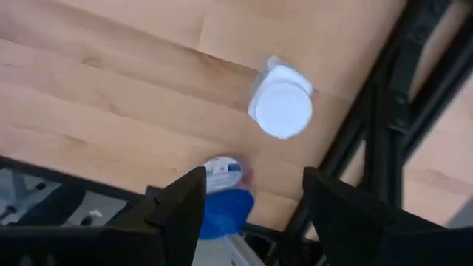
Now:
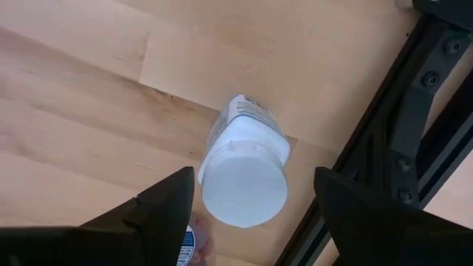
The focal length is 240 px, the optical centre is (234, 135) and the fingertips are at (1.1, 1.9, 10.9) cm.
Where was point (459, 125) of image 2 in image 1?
[445, 75]
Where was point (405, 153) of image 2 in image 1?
[401, 90]
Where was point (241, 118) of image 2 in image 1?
[278, 66]
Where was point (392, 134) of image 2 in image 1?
[391, 77]
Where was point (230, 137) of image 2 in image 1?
[272, 77]
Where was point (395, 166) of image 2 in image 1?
[393, 101]
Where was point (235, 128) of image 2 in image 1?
[275, 72]
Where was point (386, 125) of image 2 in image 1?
[387, 71]
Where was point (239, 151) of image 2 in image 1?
[279, 84]
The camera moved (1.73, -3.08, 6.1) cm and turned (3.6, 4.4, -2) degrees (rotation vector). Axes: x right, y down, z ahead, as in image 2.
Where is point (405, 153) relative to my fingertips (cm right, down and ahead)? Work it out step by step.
In image 1: (401, 90)
Lens distortion: small
Corrected for the turn = (401, 90) rotated by (-3.6, -4.4, 2) degrees = (375, 112)
Disparity in y = 112 - 153 = -41 px
Pixels from centre = 112 - 135 = -23 px
Depth = (focal length * move down - pixels from centre * move ahead) / disparity = (240 * (-3.08) - (-23) * 6.1) / (-41) = (-739.2 - (-140.3)) / (-41) = -598.9 / (-41) = 14.6 cm
Right of the camera = (x - centre x) * depth / focal length = (405 - 234) * 14.6 / 240 = 10.4 cm
Down from the camera = (y - centre y) * depth / focal length = (153 - 135) * 14.6 / 240 = 1.1 cm
Offset = (right, down, depth) - fingertips = (10.4, 1.1, 14.6) - (1.1, 1.9, 10.9) = (9.3, -0.8, 3.7) cm
Would closing now pinch that exact spot? no
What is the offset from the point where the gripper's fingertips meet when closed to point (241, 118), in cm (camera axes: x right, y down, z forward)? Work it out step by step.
In image 1: (278, 66)
Lens distortion: small
Corrected for the turn = (278, 66) rotated by (-3.6, -4.4, 2) degrees = (261, 84)
Disparity in y = 84 - 118 = -34 px
Pixels from centre = 84 - 135 = -51 px
Depth = (focal length * move down - pixels from centre * move ahead) / disparity = (240 * (-3.08) - (-51) * 6.1) / (-34) = (-739.2 - (-311.1)) / (-34) = -428.1 / (-34) = 12.6 cm
Right of the camera = (x - centre x) * depth / focal length = (241 - 234) * 12.6 / 240 = 0.4 cm
Down from the camera = (y - centre y) * depth / focal length = (118 - 135) * 12.6 / 240 = -0.9 cm
Offset = (right, down, depth) - fingertips = (0.4, -0.9, 12.6) - (1.1, 1.9, 10.9) = (-0.7, -2.8, 1.7) cm
Would closing now pinch that exact spot? no
